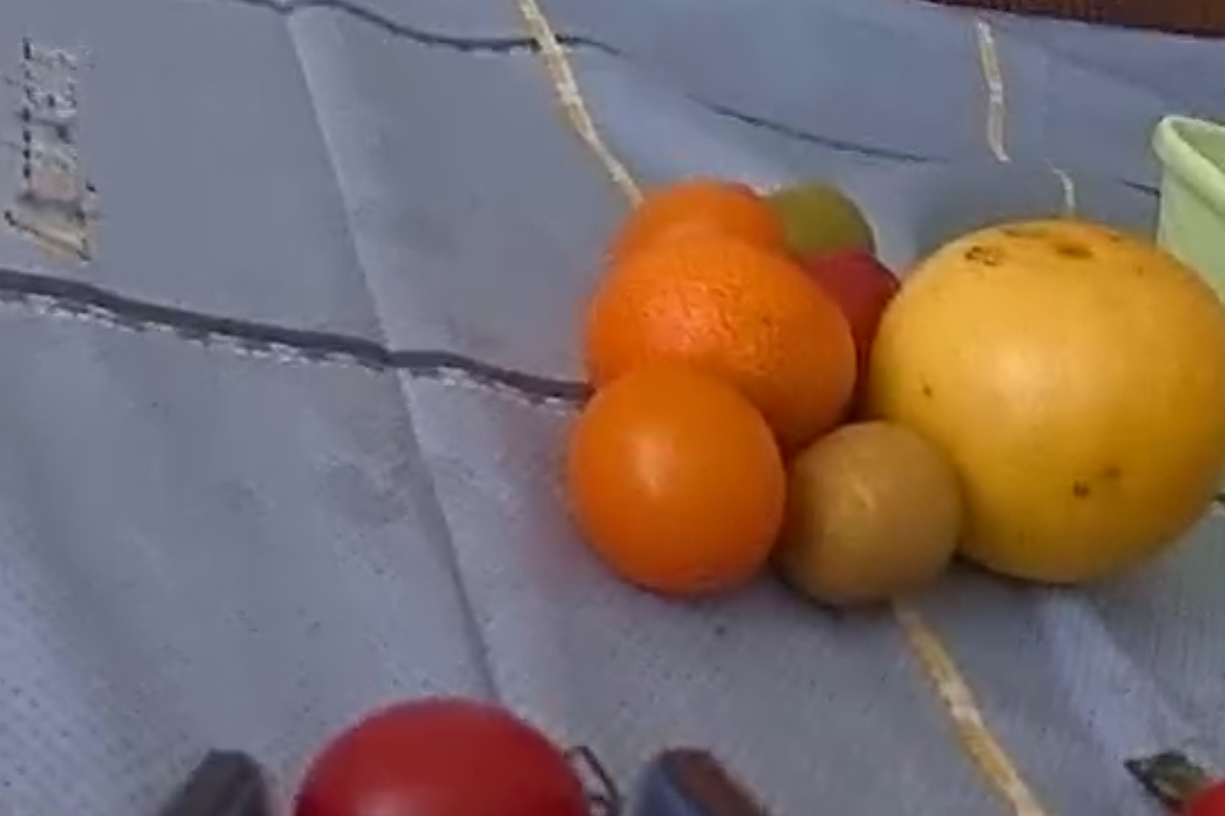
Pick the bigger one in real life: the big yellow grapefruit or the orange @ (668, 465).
The big yellow grapefruit.
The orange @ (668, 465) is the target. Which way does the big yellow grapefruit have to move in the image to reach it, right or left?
Left.
